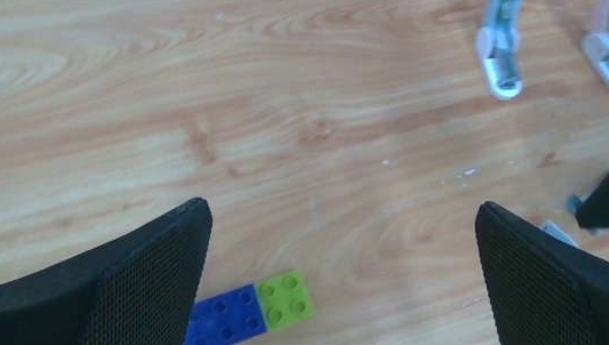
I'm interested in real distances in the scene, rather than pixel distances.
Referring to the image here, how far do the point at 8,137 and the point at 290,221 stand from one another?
0.671ft

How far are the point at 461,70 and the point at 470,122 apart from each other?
0.052 m

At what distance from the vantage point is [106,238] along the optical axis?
341 mm

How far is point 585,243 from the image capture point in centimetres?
38.1

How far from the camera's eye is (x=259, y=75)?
398mm

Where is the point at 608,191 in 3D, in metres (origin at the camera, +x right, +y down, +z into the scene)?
(0.181, 0.011, 0.279)

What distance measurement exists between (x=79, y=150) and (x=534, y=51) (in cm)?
39.5

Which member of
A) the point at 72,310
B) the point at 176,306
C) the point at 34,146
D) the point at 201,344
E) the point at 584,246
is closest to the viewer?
the point at 72,310

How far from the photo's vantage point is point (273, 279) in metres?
0.333

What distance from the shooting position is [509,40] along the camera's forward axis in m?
0.416

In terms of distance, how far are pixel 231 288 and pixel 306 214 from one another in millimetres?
73

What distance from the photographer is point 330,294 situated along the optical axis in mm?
345

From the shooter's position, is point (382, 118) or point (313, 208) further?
point (382, 118)

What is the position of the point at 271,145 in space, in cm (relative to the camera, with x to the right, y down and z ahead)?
(-2.4, -2.1, 37.8)

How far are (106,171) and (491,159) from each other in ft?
0.970

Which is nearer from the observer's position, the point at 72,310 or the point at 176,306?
the point at 72,310

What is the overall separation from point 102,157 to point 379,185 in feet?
0.663

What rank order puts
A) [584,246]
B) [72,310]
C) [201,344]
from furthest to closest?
[584,246] > [201,344] > [72,310]

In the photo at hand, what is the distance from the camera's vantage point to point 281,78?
399mm

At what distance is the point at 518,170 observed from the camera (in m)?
0.396

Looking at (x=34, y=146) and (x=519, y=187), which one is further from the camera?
(x=519, y=187)

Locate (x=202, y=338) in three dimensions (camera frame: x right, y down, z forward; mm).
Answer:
(-60, 99, 307)

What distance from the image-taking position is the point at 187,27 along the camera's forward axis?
0.405 meters
